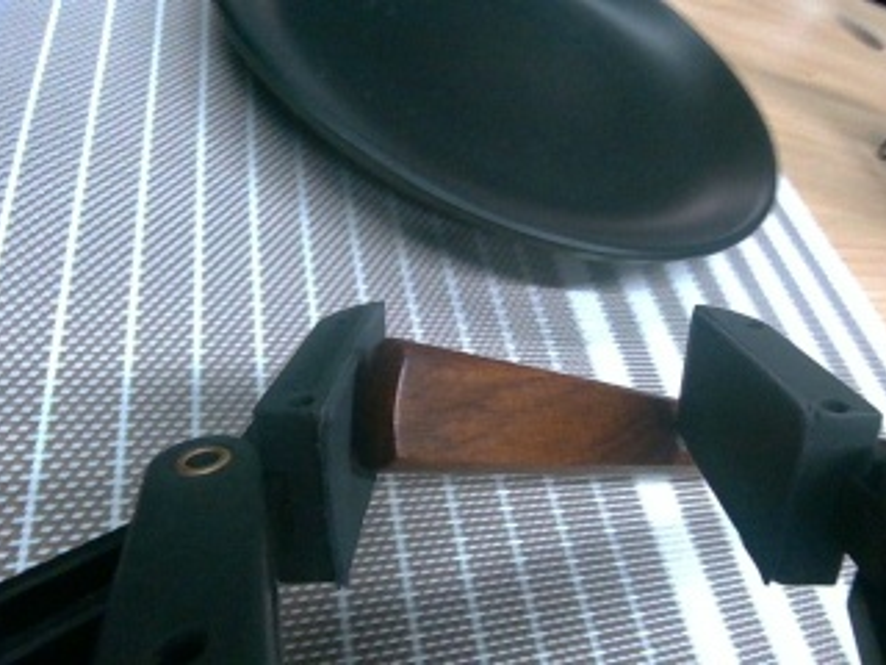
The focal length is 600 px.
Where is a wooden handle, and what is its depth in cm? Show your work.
Location: (436, 425)
Edge pixels: (522, 469), (524, 366)
Size in pixels = √((524 − 522)² + (469 − 366)²) = 103 px
True size ≈ 1.7 cm
Distance = focal length × true size ÷ size in pixels = 600 × 1.7 ÷ 103 = 9.9 cm
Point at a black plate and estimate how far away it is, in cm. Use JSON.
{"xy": [552, 114], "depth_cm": 22.4}
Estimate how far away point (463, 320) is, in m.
0.163
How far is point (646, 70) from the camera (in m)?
0.262
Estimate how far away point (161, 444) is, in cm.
11.7
